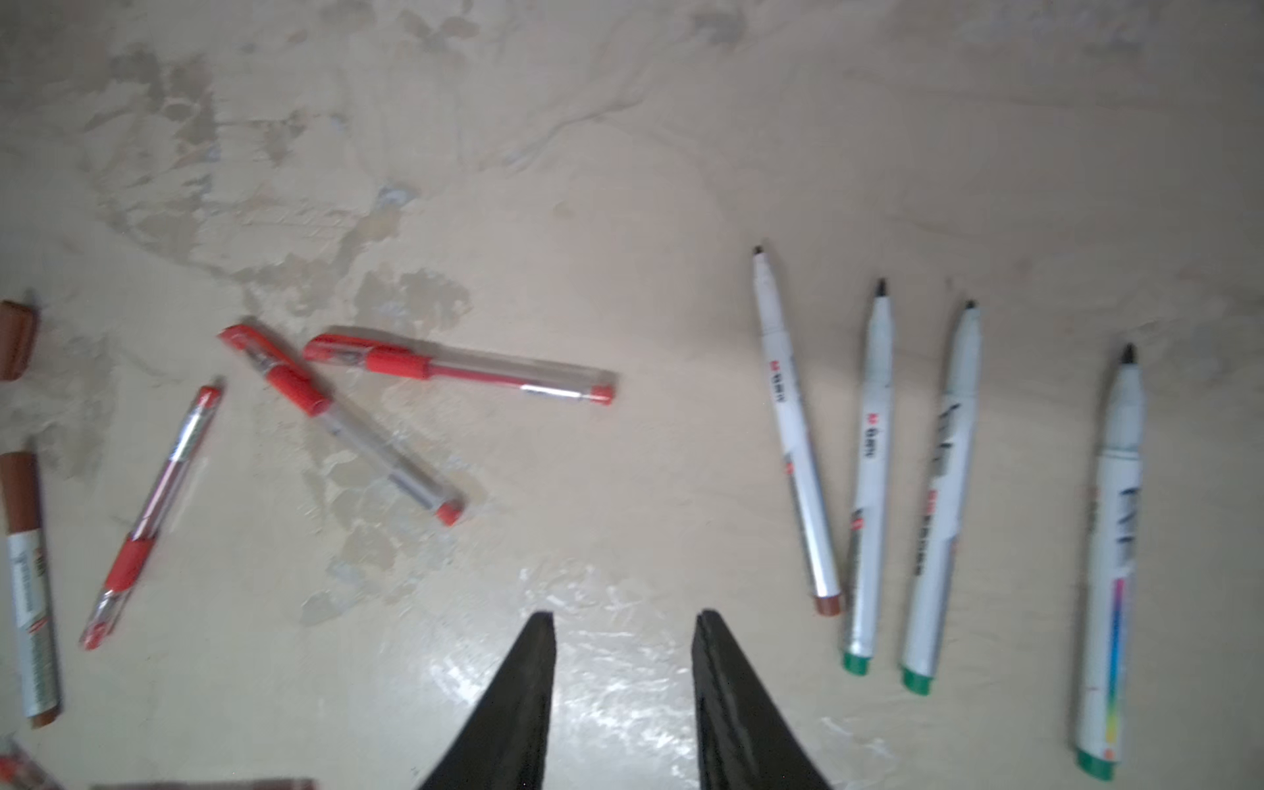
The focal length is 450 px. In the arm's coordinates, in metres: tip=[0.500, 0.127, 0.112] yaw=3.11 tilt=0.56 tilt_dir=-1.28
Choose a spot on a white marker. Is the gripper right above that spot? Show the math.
White marker: pixel (945, 498)
Going straight down, the gripper lands at: (669, 537)
Error right in the picture ≈ 0.098 m
Error up in the picture ≈ 0.020 m
Picture right, in the arm's axes = (cos(yaw), sin(yaw)) = (cos(3.11), sin(3.11)) = (-1.000, 0.032)
Picture up, in the arm's axes = (-sin(yaw), cos(yaw)) = (-0.032, -1.000)
Move = error right × picture right + error up × picture up = 0.098 × (-1.000, 0.032) + 0.020 × (-0.032, -1.000) = (-0.099, -0.017) m
New position = tip + move = (0.500, 0.127) + (-0.099, -0.017) = (0.401, 0.110) m
Length of the move = √((-0.099)² + (-0.017)²) = 0.100 m
Lined up (within 0.02 m)? 0.100 ≥ 0.02, so no
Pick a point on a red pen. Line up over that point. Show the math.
Red pen: pixel (287, 376)
Going straight down, the gripper lands at: (669, 537)
Error right in the picture ≈ -0.183 m
Error up in the picture ≈ 0.063 m
Picture right, in the arm's axes = (cos(yaw), sin(yaw)) = (cos(3.11), sin(3.11)) = (-1.000, 0.032)
Picture up, in the arm's axes = (-sin(yaw), cos(yaw)) = (-0.032, -1.000)
Move = error right × picture right + error up × picture up = -0.183 × (-1.000, 0.032) + 0.063 × (-0.032, -1.000) = (0.181, -0.069) m
New position = tip + move = (0.500, 0.127) + (0.181, -0.069) = (0.681, 0.058) m
Length of the move = √(0.181² + (-0.069)²) = 0.194 m
Lined up already (within 0.02 m)? 0.194 ≥ 0.02, so no
